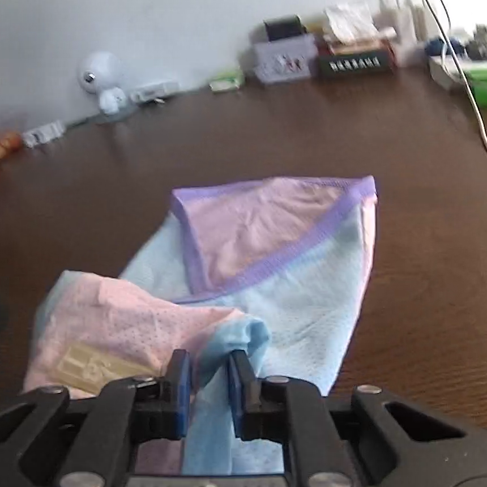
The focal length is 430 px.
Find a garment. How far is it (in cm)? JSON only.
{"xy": [279, 252], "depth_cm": 24.0}
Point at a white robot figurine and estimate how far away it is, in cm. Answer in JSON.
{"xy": [99, 71], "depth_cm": 67.3}
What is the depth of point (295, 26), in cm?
55.9
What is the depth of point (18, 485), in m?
0.053
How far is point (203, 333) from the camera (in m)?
0.163
